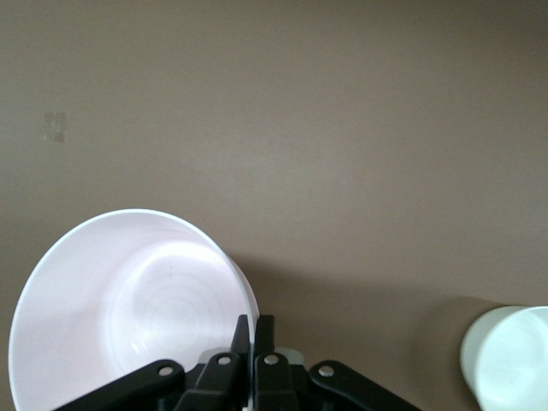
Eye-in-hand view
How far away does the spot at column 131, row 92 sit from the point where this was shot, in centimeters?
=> 33.0 cm
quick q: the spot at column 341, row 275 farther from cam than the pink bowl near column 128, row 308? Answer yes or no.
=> Yes
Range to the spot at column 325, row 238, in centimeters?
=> 32.3 cm
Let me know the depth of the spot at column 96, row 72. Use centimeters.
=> 33.1 cm
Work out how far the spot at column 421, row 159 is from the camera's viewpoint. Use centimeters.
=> 32.4 cm
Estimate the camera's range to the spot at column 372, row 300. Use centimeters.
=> 32.0 cm
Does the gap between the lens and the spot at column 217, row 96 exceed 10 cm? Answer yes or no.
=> Yes
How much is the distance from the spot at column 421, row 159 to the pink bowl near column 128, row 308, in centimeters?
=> 28.4 cm
